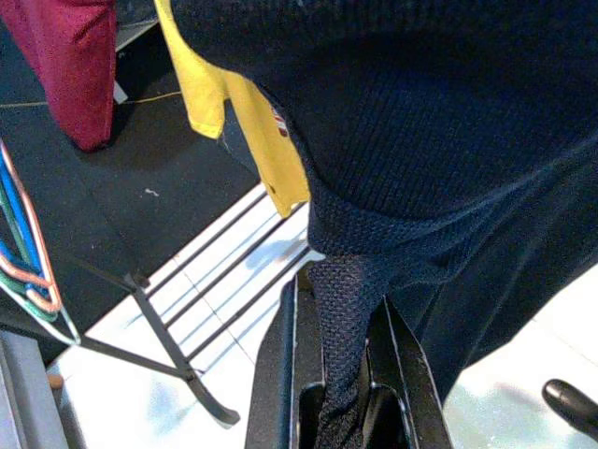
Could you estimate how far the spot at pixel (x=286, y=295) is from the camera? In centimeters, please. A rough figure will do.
Somewhere near 9 cm.
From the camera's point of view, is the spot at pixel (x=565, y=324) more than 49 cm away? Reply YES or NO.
YES
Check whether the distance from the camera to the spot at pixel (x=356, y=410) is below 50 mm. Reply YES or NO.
NO
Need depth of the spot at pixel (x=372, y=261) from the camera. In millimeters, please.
Somewhere near 75 mm.
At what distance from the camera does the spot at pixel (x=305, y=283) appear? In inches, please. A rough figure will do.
I'd say 3 in.
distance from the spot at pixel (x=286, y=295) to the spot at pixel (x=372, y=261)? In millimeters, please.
Close to 22 mm.
